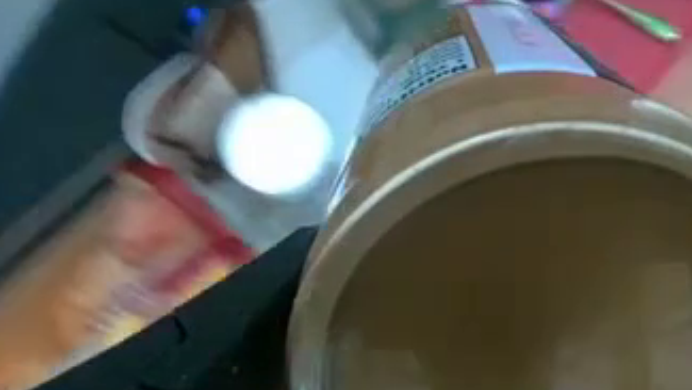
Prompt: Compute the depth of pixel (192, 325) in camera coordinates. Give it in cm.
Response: Roughly 7.7 cm

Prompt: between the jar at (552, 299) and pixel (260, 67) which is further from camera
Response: Pixel (260, 67)

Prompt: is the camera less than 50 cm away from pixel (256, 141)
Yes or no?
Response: Yes

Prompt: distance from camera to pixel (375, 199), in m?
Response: Roughly 0.072 m

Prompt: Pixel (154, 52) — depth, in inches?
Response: Roughly 32.8 in

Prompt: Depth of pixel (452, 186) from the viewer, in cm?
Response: Roughly 7.6 cm

